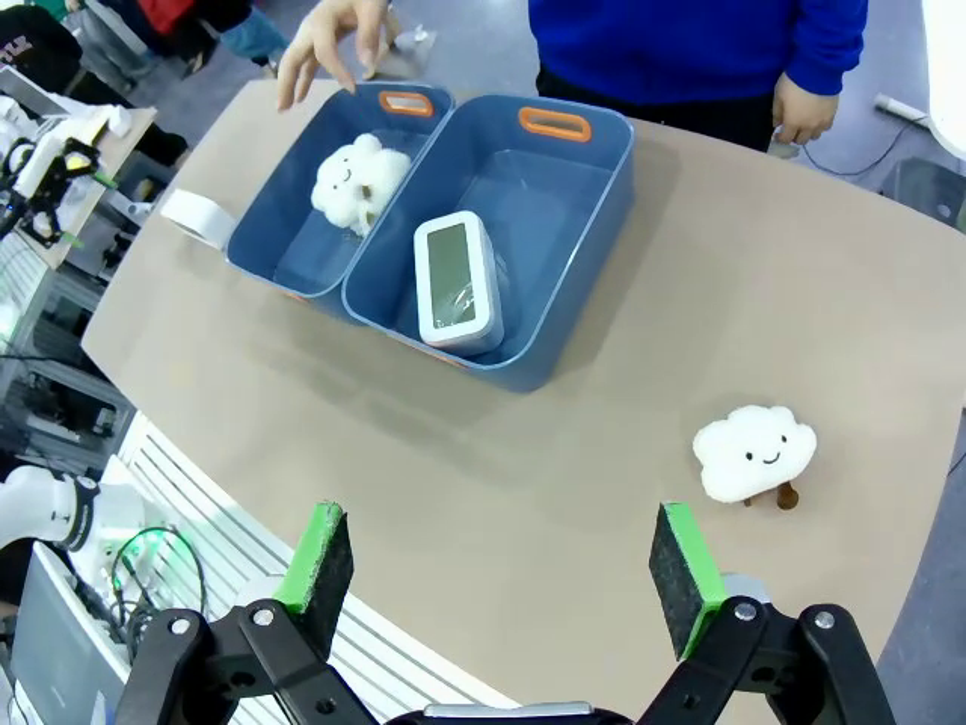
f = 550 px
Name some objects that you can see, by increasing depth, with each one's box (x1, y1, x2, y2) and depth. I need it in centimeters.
white cloud plush toy: [693, 405, 817, 509]; 38.2 cm
white digital clock: [414, 211, 504, 355]; 49.4 cm
white cloud plush toy: [311, 133, 411, 237]; 55.1 cm
blue plastic bin: [343, 95, 634, 391]; 56.4 cm
blue plastic bin: [226, 83, 453, 319]; 64.1 cm
white tape roll: [160, 189, 237, 249]; 66.6 cm

